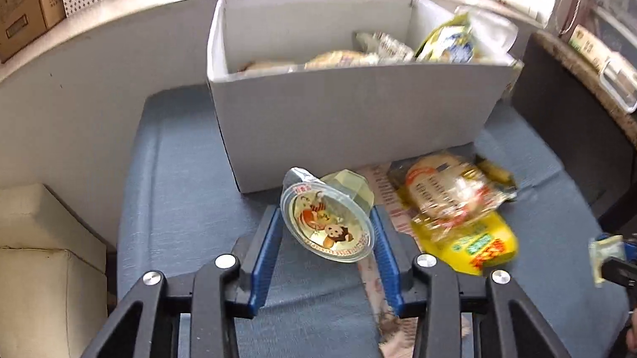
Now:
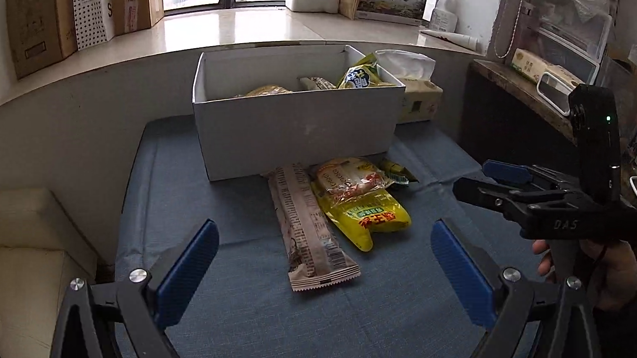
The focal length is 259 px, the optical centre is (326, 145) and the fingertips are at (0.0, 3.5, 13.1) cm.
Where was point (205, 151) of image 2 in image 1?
[230, 147]
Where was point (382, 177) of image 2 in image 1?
[491, 189]
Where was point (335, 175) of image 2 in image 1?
[434, 187]
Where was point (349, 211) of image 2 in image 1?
[455, 244]
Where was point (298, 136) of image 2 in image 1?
[372, 127]
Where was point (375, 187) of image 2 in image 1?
[486, 206]
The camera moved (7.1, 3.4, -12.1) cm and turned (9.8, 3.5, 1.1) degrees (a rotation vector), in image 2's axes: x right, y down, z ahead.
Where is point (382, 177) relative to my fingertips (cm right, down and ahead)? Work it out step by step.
Match in image 1: (491, 189)
Lens distortion: too large to triangulate
Depth ≈ 32.3 cm
Right of the camera = (x − centre x) × depth / focal length = (382 − 326) × 32.3 / 259 = 7.0 cm
Down from the camera = (y − centre y) × depth / focal length = (177 − 145) × 32.3 / 259 = 4.0 cm
Offset = (right, down, depth) − fingertips = (7.0, 4.0, 32.3) − (0.0, 3.5, 13.1) = (7.0, 0.5, 19.2) cm
If I closed now, would that point be between the fingertips? no
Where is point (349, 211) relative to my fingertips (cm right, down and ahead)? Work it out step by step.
Match in image 1: (455, 244)
Lens distortion: too large to triangulate
Depth ≈ 29.3 cm
Right of the camera = (x − centre x) × depth / focal length = (349 − 326) × 29.3 / 259 = 2.6 cm
Down from the camera = (y − centre y) × depth / focal length = (211 − 145) × 29.3 / 259 = 7.5 cm
Offset = (right, down, depth) − fingertips = (2.6, 7.5, 29.3) − (0.0, 3.5, 13.1) = (2.6, 4.0, 16.2) cm
If I closed now, would that point be between the fingertips? no
